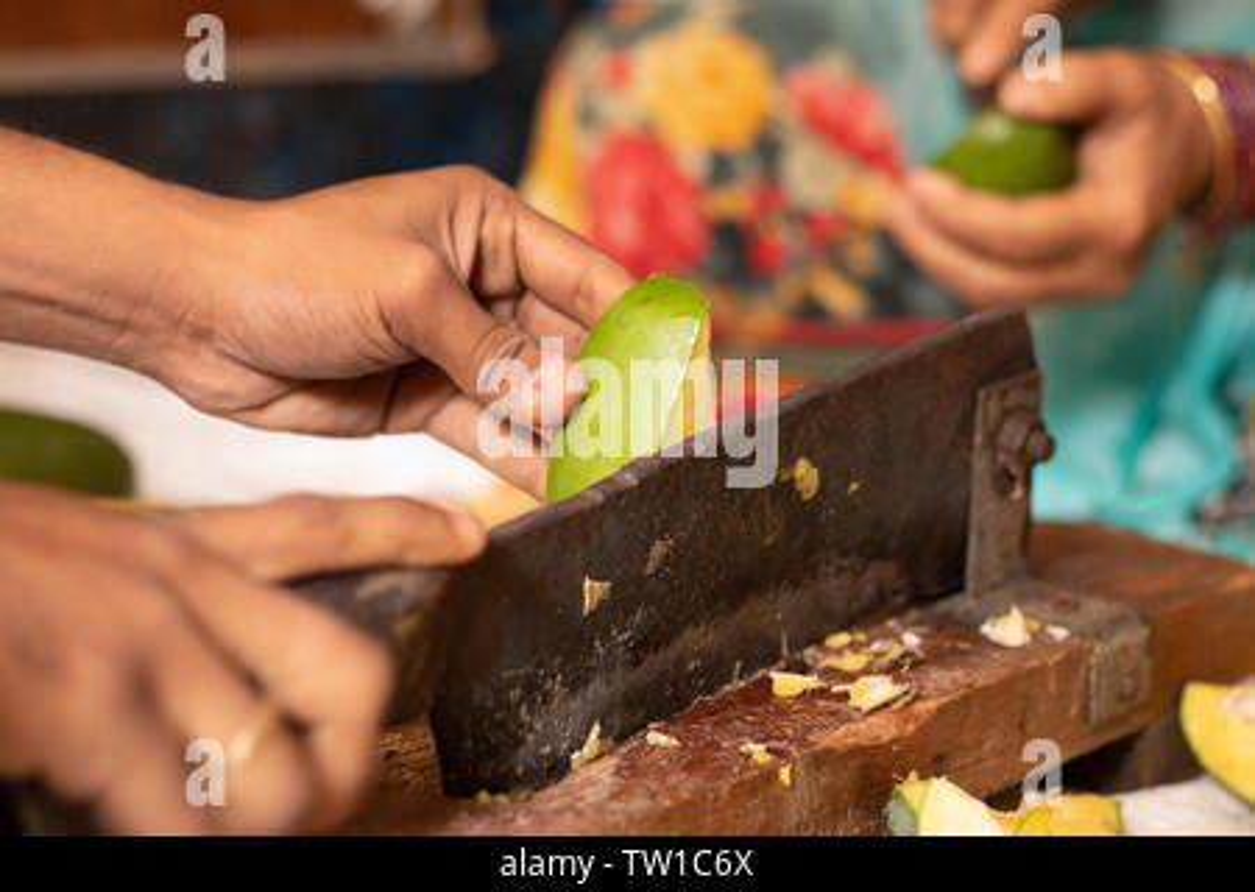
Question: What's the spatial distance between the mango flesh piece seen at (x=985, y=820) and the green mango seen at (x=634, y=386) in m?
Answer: Roughly 0.148 metres

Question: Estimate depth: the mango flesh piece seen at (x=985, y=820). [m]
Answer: Roughly 0.561 metres

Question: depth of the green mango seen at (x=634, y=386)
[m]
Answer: Roughly 0.599 metres

